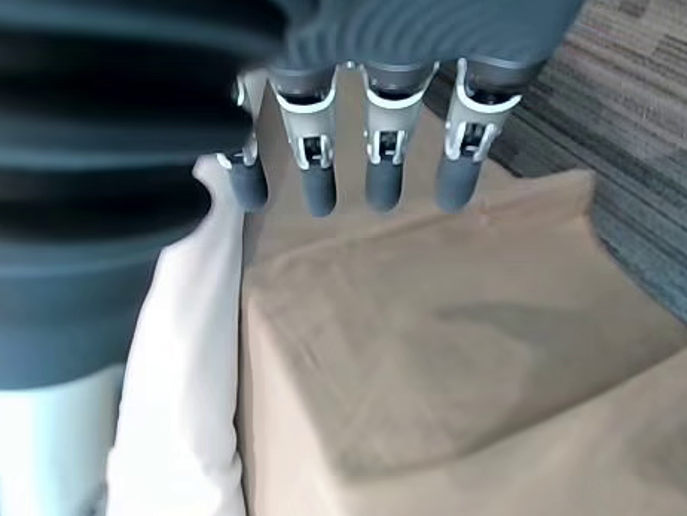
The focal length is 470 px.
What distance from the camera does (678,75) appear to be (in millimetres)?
592

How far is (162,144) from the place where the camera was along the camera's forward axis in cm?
5.6

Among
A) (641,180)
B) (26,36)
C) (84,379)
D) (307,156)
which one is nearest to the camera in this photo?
(26,36)

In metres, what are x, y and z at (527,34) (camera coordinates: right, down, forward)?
(0.029, -0.036, 0.080)

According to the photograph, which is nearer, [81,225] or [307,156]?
[81,225]

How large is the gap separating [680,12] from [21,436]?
75.1 centimetres

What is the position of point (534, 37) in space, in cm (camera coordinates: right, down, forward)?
(3.1, -3.6, 8.1)

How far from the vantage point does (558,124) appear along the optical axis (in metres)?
0.73

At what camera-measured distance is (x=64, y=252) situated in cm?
5.4

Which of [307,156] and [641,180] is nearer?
[307,156]

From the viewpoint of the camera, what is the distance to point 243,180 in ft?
0.53

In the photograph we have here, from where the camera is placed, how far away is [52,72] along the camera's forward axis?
4.6 cm

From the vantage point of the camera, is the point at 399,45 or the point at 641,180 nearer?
the point at 399,45

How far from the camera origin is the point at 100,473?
0.08 m

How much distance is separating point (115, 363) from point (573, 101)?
2.547 ft

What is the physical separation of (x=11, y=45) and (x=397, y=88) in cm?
10.1

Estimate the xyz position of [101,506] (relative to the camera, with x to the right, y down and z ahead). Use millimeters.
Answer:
(-45, 46, 82)

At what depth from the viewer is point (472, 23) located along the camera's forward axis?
0.08 m

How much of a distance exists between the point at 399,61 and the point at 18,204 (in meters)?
0.06

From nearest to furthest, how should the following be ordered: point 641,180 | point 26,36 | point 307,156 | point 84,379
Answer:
1. point 26,36
2. point 84,379
3. point 307,156
4. point 641,180

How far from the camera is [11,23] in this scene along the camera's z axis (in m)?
0.04
